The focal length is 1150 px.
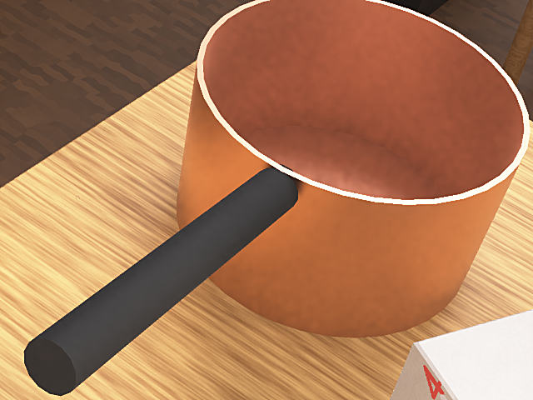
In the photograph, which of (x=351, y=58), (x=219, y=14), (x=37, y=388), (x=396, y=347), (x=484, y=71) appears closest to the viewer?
(x=37, y=388)

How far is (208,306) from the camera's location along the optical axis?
0.578 m

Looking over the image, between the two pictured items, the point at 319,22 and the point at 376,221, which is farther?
the point at 319,22

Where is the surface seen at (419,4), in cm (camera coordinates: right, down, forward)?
(27.0, -34.6, 204.1)

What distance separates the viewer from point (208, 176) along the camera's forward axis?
55.9 cm

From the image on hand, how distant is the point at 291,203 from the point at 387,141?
187 mm

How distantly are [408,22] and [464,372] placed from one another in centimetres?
37.5

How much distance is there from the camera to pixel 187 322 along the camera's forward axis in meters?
0.568

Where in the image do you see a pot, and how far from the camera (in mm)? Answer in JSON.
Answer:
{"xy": [336, 128], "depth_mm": 695}

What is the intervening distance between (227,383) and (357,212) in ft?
0.339

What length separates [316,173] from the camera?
66.3cm

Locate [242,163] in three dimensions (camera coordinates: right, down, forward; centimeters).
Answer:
(-1.1, -1.7, 53.1)

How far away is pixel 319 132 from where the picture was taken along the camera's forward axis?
69.2 cm

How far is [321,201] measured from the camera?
518 mm

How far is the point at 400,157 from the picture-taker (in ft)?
2.257

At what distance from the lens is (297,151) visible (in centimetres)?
67.5

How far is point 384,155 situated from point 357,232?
0.549 ft

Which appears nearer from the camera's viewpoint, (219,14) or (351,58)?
(351,58)
